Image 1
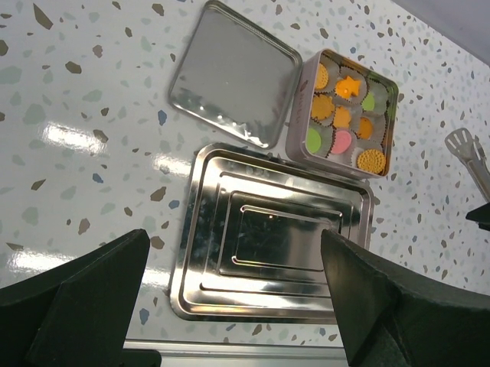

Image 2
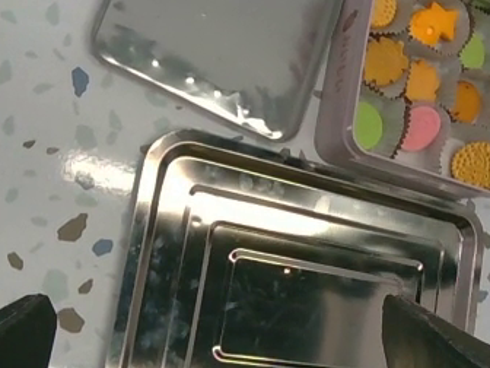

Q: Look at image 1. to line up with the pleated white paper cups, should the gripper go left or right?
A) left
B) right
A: B)
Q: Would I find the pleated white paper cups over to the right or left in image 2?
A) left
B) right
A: B)
